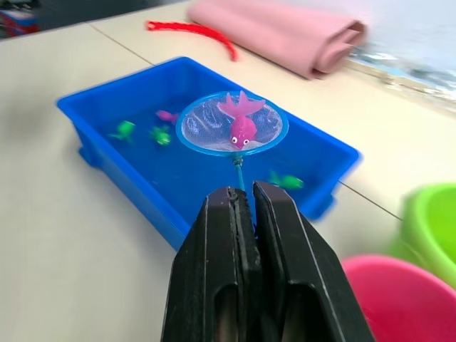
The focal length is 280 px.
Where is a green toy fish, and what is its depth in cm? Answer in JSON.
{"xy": [125, 128], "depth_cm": 36.6}
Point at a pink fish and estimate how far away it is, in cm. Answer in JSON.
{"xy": [243, 126], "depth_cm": 19.2}
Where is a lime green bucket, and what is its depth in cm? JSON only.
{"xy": [436, 256], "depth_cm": 20.8}
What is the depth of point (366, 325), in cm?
5.3
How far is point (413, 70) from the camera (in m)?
0.587
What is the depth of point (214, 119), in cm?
20.0
